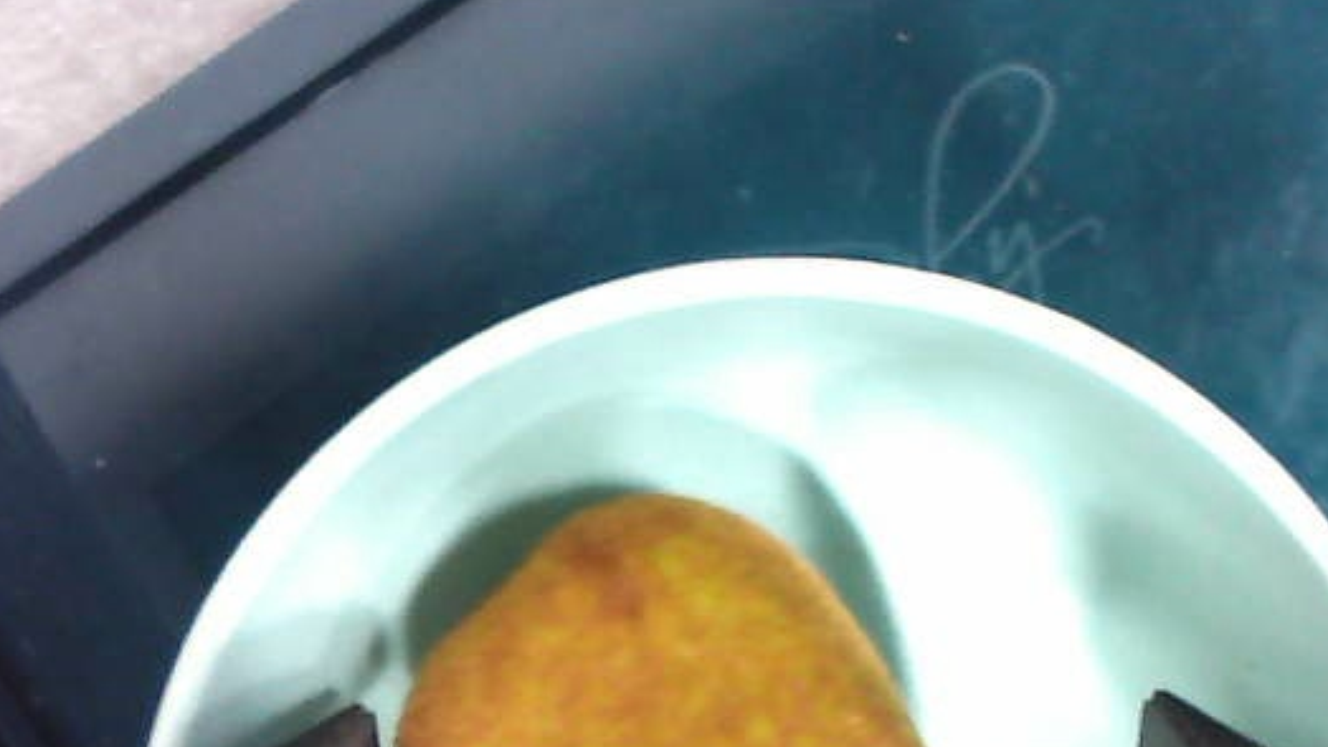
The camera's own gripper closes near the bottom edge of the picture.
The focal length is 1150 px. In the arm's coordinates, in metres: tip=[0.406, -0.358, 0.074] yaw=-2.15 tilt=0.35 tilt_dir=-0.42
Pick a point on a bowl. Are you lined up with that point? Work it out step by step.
Bowl: pixel (1053, 530)
Spot straight below the gripper: (773, 730)
Error right in the image ≈ 0.035 m
Error up in the image ≈ 0.019 m
Image right, in the arm's axes = (cos(yaw), sin(yaw)) = (cos(-2.15), sin(-2.15)) = (-0.547, -0.837)
Image up, in the arm's axes = (-sin(yaw), cos(yaw)) = (0.837, -0.547)
Move = error right × image right + error up × image up = 0.035 × (-0.547, -0.837) + 0.019 × (0.837, -0.547) = (-0.003, -0.040) m
Target = tip + move = (0.406, -0.358) + (-0.003, -0.040) = (0.403, -0.398) m
Length of the move = √((-0.003)² + (-0.040)²) = 0.040 m
Lined up (within 0.02 m)? 0.040 ≥ 0.02, so no
